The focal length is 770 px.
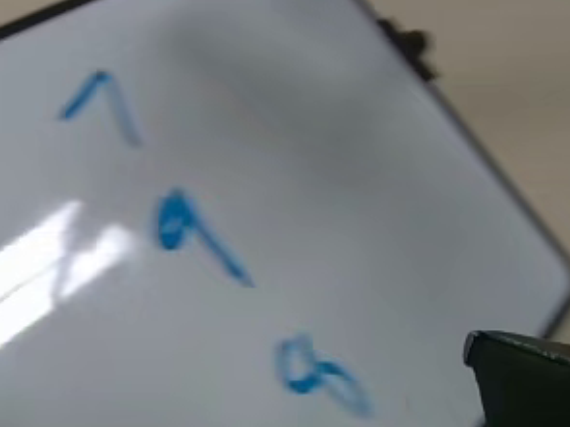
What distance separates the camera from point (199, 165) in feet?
0.75

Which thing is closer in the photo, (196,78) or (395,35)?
(196,78)

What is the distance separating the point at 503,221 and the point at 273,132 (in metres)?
0.10

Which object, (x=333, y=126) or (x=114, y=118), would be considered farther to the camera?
(x=333, y=126)

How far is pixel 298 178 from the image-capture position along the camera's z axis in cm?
24.9

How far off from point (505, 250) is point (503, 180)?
1.32 inches

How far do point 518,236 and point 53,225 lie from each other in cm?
18.5

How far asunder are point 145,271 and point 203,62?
0.08 meters

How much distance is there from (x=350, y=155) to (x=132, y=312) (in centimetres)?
10.8

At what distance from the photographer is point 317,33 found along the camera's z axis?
288mm

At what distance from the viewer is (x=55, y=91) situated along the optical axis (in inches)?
8.26

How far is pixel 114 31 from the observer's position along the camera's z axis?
23.2 centimetres

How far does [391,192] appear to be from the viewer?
0.27 metres

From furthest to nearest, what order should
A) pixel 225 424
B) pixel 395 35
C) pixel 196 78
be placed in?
pixel 395 35
pixel 196 78
pixel 225 424

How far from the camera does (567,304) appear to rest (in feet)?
0.99

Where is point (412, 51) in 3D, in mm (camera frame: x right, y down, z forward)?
(49, -63, 320)

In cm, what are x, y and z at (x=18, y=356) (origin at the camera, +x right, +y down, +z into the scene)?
(-6.3, 3.4, 16.9)

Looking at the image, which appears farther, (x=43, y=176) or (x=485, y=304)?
(x=485, y=304)

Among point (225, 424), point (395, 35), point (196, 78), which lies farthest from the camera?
point (395, 35)

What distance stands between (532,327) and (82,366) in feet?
0.56

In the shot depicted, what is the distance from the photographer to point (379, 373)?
0.23 meters

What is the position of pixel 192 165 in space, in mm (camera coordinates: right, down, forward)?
(-28, -14, 226)

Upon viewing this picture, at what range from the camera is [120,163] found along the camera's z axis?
0.694ft
